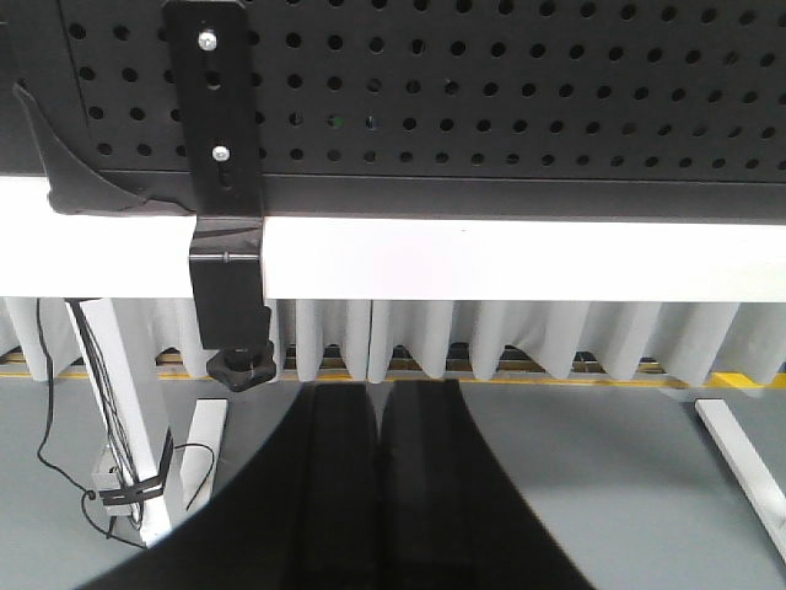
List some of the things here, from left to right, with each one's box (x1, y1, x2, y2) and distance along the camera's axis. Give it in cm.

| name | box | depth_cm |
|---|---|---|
| black metal bracket | [14, 84, 189, 216] | 26.4 |
| black perforated metal panel | [63, 0, 786, 182] | 25.0 |
| black metal bracket | [98, 430, 174, 506] | 79.1 |
| black metal bracket | [163, 0, 276, 391] | 22.7 |

